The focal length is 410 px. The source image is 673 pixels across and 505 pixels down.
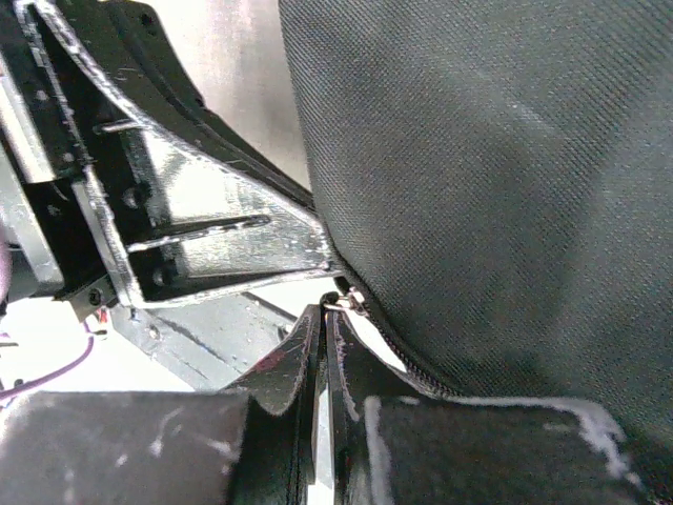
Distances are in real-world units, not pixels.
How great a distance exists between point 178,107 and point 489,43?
0.102 meters

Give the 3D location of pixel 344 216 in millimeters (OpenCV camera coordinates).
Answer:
(3, -13, 130)

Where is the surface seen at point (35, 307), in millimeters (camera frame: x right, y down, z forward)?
(-98, 17, 133)

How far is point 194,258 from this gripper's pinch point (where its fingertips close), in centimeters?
5.3

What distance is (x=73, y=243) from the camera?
0.453ft

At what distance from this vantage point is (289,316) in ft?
0.792

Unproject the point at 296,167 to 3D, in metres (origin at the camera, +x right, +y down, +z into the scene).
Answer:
(-0.020, -0.043, 0.202)

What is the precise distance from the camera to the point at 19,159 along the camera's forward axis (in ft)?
0.394

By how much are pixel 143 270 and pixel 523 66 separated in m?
0.137

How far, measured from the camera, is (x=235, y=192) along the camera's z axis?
0.140 metres

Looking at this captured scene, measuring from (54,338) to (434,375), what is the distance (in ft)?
1.830

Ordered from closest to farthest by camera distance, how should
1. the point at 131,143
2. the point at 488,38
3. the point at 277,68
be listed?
1. the point at 488,38
2. the point at 131,143
3. the point at 277,68

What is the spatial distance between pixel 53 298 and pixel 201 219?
53mm

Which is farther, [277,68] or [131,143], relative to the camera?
[277,68]

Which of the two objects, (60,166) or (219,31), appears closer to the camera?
(60,166)

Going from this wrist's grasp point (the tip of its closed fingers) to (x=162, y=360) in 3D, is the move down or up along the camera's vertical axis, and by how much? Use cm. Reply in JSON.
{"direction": "down", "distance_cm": 6.8}

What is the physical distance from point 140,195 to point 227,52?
0.329 ft

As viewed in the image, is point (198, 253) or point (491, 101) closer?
point (491, 101)

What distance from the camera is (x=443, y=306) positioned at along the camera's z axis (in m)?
0.118

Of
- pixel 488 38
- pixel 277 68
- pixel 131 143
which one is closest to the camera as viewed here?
pixel 488 38

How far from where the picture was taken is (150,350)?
35.4cm

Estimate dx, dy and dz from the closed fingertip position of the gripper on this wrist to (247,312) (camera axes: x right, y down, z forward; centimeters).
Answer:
(-5.3, 1.6, 11.3)

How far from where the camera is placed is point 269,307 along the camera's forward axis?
24.9 cm

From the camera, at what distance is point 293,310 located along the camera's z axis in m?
0.238

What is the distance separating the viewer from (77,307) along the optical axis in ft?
0.436

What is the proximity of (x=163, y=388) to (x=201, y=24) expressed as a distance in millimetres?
303

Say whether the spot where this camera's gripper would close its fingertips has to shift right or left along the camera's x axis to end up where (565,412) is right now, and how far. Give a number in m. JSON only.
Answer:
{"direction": "right", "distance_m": 0.023}
